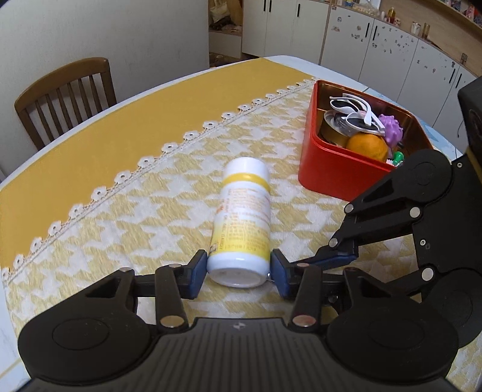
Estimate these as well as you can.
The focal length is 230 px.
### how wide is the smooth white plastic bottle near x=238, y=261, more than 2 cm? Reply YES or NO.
YES

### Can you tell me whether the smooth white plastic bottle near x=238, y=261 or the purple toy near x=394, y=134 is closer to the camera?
the smooth white plastic bottle

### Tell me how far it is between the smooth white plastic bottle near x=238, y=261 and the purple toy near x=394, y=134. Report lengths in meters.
0.287 m

